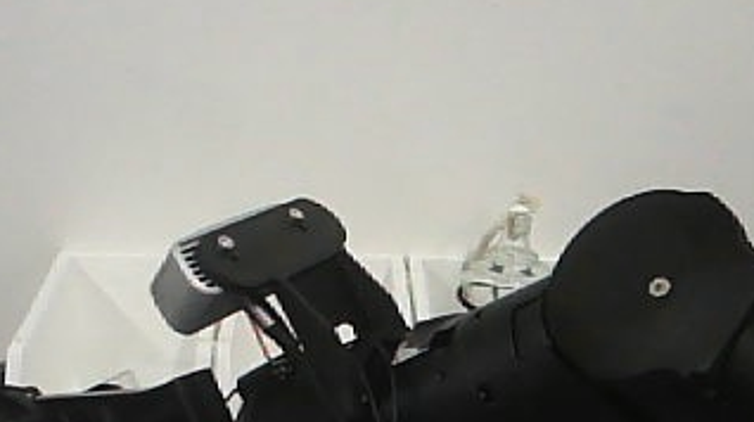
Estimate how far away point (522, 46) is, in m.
0.97
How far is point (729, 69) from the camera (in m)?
0.99
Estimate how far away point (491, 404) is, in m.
0.34
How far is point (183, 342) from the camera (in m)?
1.08
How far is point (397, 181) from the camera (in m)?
1.03
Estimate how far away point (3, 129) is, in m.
1.00
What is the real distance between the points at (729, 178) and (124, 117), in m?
0.53
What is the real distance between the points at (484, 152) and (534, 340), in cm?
69.9
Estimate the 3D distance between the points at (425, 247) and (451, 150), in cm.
9.2
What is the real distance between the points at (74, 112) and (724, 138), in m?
0.56
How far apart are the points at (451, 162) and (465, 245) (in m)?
0.08
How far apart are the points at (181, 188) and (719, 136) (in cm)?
47.0
